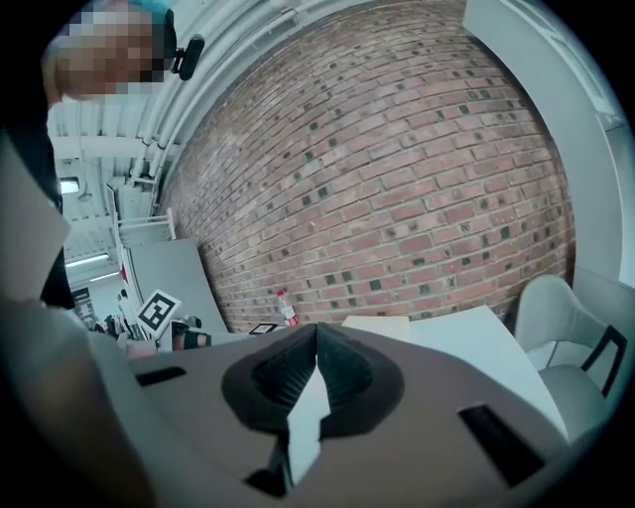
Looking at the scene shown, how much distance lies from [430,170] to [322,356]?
1.963ft

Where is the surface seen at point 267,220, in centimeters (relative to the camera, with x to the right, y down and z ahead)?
(-24.7, -14.5, 72.4)

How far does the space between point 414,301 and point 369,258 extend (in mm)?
242

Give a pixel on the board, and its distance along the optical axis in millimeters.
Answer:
(377, 324), 555 millimeters

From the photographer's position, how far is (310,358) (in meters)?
0.093

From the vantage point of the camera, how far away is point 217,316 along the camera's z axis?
998 millimetres

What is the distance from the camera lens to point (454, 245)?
1.339 ft

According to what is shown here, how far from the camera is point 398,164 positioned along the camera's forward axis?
17.49 inches

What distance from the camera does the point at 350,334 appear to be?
8.8 cm

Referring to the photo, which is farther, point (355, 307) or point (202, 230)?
point (202, 230)

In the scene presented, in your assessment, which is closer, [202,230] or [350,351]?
[350,351]

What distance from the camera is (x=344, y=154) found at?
0.515 meters

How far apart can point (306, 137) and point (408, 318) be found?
868mm

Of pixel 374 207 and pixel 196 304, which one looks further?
pixel 196 304

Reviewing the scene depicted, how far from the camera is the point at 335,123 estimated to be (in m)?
0.499

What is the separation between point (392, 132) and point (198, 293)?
1455mm

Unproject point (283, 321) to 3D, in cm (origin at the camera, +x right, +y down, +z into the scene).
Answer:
(-19.4, 41.8, 80.9)

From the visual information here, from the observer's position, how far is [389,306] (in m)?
0.544
